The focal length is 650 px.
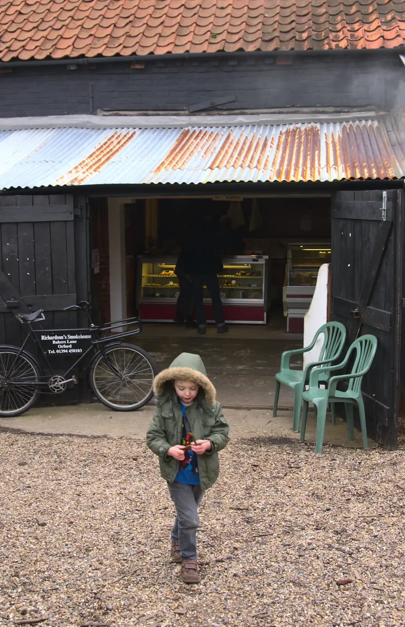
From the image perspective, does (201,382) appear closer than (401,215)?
Yes

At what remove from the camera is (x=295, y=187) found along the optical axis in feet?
23.9

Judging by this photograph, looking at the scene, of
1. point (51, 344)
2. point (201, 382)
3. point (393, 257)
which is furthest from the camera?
point (51, 344)

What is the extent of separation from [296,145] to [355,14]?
259cm

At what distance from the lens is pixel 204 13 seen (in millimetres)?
9547

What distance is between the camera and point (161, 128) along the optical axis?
876 centimetres

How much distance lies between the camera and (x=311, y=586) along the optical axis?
3854 mm

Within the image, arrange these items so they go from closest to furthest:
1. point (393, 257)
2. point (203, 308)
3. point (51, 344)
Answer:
1. point (393, 257)
2. point (51, 344)
3. point (203, 308)

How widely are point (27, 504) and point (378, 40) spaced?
707cm

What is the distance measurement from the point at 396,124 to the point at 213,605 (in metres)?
6.46

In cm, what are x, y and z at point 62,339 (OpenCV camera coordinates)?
(-158, 30, 736)

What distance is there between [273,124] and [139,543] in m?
5.98

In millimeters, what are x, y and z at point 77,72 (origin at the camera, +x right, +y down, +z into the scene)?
(-1742, -3351, 9070)

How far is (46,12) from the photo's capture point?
998 centimetres

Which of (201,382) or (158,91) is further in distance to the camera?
(158,91)

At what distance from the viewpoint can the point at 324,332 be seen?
23.2ft

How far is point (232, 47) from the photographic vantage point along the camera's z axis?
342 inches

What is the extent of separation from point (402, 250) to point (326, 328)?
1130mm

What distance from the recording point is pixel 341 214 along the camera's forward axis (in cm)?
699

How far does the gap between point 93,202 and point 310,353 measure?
10.7 ft

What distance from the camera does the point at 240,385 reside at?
8.48m

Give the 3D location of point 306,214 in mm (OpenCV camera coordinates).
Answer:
(2311, -2189, 14422)

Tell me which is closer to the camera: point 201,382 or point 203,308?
point 201,382
